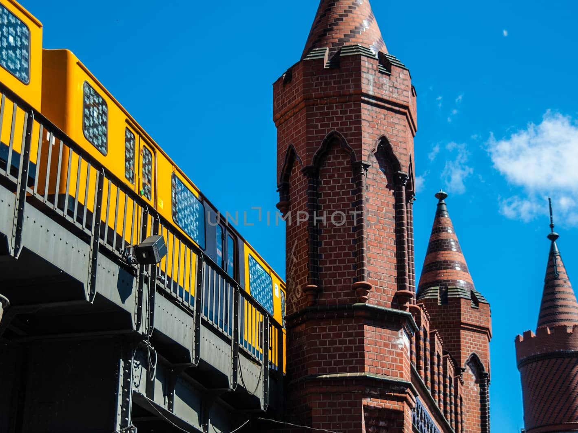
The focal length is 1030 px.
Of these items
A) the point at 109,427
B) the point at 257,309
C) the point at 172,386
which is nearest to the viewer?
the point at 109,427

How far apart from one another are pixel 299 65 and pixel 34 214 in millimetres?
9956

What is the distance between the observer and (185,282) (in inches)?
682

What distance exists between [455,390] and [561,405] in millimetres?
22159

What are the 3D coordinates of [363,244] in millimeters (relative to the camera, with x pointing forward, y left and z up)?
(17207, -1245, -463)

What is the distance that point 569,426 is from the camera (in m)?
46.9

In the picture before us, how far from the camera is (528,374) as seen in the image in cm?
4885

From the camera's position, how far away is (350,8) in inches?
769

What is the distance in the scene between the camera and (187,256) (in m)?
17.7

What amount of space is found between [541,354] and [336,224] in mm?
33210

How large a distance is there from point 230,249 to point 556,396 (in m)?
31.1

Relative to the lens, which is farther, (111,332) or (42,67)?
(42,67)

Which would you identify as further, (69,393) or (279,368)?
(279,368)

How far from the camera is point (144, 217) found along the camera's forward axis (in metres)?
11.6

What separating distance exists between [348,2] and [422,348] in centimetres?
752

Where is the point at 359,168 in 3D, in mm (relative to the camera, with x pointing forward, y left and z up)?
(17613, -1212, 822)

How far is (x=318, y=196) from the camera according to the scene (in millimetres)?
17839

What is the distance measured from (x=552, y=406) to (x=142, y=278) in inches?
1567

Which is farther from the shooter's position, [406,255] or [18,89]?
[406,255]

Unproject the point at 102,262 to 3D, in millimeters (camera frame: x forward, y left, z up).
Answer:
(10372, 1869, -462)

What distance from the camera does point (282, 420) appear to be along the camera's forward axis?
16627 millimetres

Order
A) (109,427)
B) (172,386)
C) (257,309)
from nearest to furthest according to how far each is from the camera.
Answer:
(109,427) < (172,386) < (257,309)

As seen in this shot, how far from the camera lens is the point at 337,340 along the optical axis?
54.8ft
